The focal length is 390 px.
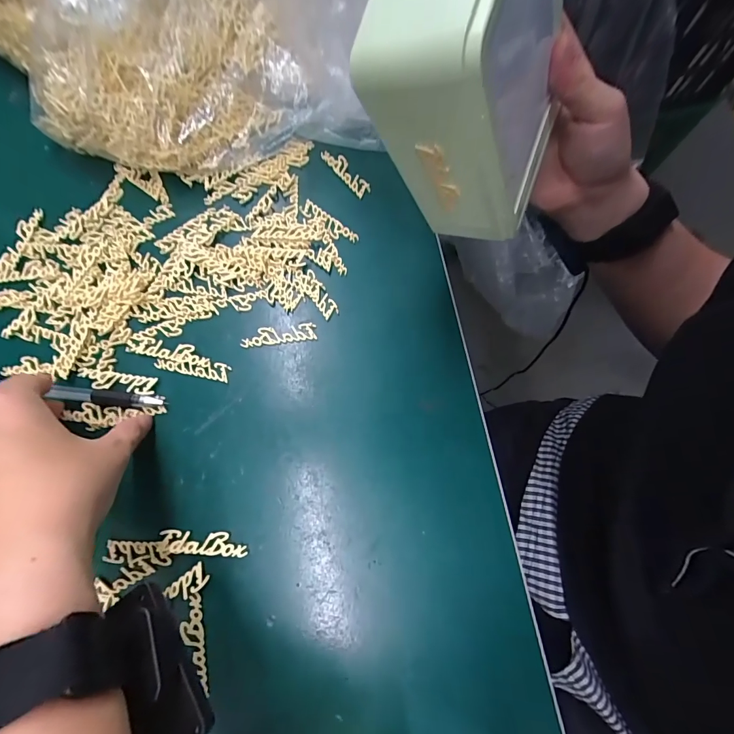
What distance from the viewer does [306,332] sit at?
0.29m

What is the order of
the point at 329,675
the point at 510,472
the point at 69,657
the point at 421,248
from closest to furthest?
1. the point at 69,657
2. the point at 329,675
3. the point at 421,248
4. the point at 510,472

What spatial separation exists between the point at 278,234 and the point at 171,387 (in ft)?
0.46

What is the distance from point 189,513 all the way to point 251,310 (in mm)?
148

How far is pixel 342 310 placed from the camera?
0.972 ft

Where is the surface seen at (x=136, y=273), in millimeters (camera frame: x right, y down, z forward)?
(-176, -72, 293)

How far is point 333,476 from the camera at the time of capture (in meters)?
0.26

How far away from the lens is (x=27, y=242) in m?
0.30

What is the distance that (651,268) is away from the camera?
30.4 centimetres

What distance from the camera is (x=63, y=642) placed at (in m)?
0.13

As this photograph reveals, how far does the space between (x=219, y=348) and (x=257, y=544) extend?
13.8 centimetres

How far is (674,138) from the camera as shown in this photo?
33.42 inches

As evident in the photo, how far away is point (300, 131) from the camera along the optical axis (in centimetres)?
31.0

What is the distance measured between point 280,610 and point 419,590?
0.289ft

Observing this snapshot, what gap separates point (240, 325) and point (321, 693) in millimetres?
241

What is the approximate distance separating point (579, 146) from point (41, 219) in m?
0.41

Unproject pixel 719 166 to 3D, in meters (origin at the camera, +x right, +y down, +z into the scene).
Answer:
(1.244, -0.707, 1.449)

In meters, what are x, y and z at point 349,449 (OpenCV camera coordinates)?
(-0.013, 0.057, 0.270)

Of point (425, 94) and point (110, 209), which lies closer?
point (425, 94)

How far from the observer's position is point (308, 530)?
25.3 cm

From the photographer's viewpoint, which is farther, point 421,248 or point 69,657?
point 421,248

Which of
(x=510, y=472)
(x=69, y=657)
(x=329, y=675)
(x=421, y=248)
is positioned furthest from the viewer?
(x=510, y=472)

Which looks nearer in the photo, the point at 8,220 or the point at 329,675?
the point at 329,675
